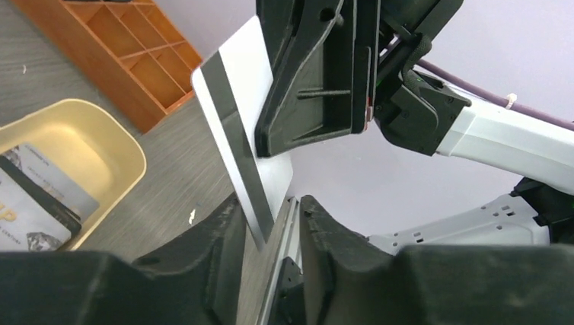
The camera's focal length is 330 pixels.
Camera distance of the surface at (409, 0)? Tell me briefly.
=> Its depth is about 23.8 cm.
Camera distance of the surface at (460, 226)? Tell me briefly.
=> Its depth is about 39.3 cm.
Camera distance of the surface at (13, 129)? Tell me briefly.
=> Its depth is about 25.1 cm.
Camera distance of the surface at (43, 132)? Tell me briefly.
=> Its depth is about 30.3 cm.
